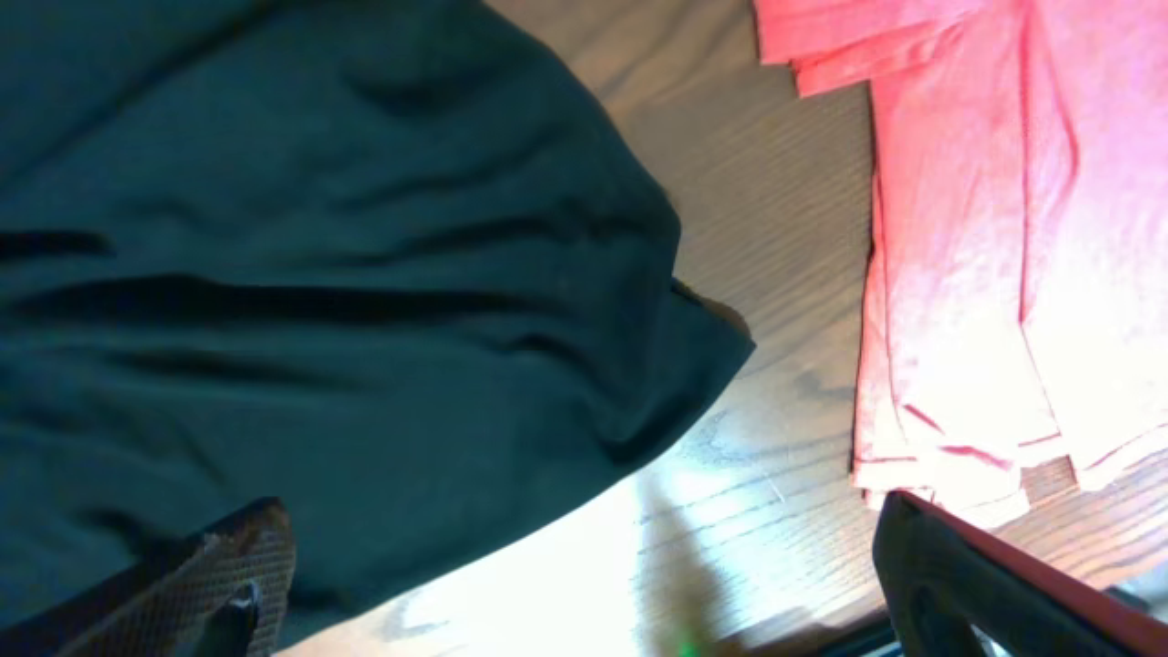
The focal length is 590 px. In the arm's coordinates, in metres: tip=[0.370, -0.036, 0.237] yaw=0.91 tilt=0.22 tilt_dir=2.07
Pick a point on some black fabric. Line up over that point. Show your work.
Black fabric: at (347, 316)
Where the gripper would land: (543, 288)
Offset right in the image: about -0.109 m
Offset up in the image: about -0.015 m
Image right, in the arm's axes = (cos(yaw), sin(yaw)) = (cos(0.91), sin(0.91)) = (0.614, 0.790)
Image up, in the arm's axes = (-sin(yaw), cos(yaw)) = (-0.790, 0.614)
Move = offset right * image right + offset up * image up = -0.109 * (0.614, 0.790) + (-0.015) * (-0.790, 0.614) = (-0.055, -0.095) m
Target = tip + move = (0.370, -0.036) + (-0.055, -0.095) = (0.315, -0.131) m
Length of the move = sqrt((-0.055)^2 + (-0.095)^2) = 0.110 m
Lined up before moving (within 0.02 m)? 0.110 >= 0.02, so no
